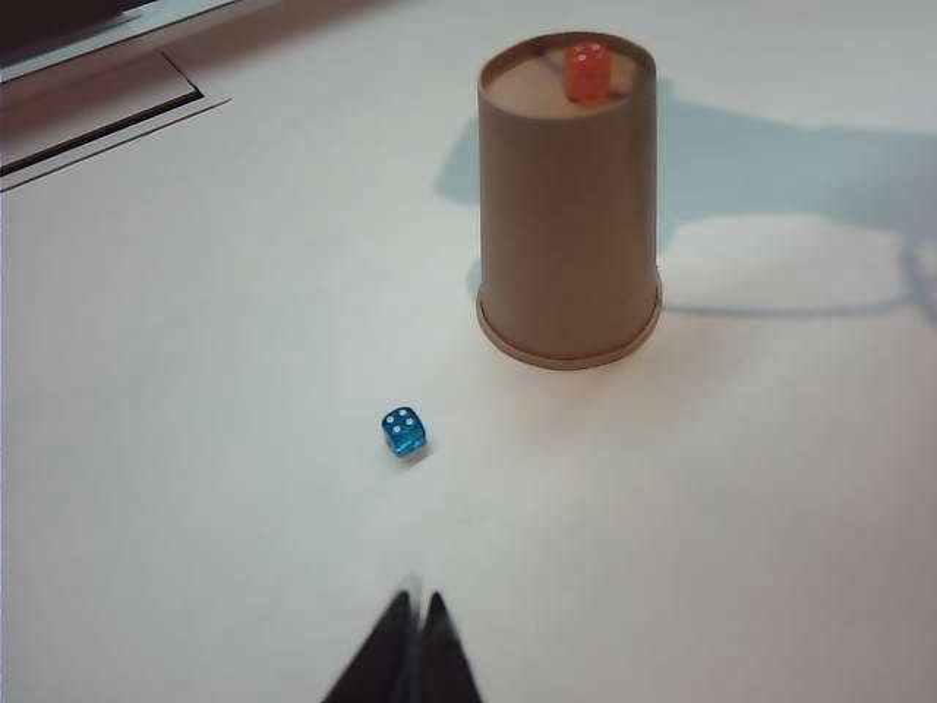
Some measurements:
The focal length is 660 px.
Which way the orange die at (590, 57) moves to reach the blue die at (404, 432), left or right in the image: left.
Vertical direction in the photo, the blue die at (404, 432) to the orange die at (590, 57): up.
